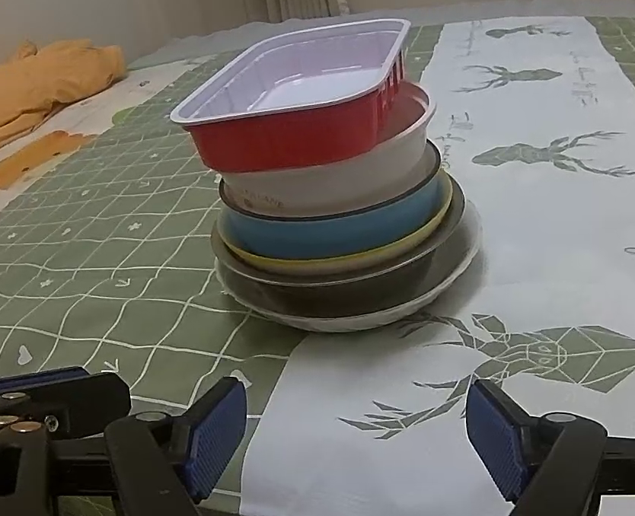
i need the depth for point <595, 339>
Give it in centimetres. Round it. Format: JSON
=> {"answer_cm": 29}
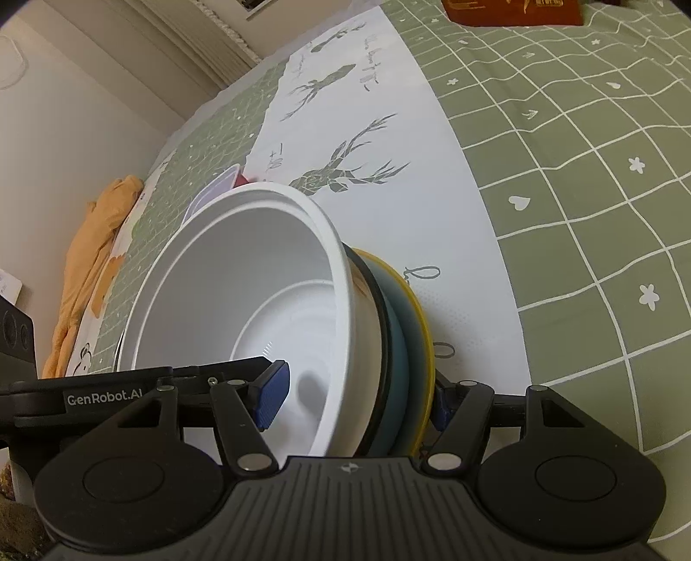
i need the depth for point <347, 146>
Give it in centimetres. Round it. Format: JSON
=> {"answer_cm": 32}
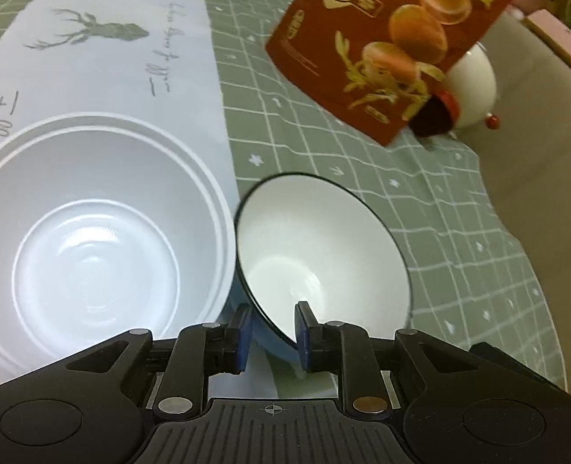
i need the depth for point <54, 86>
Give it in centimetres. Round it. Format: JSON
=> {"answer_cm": 25}
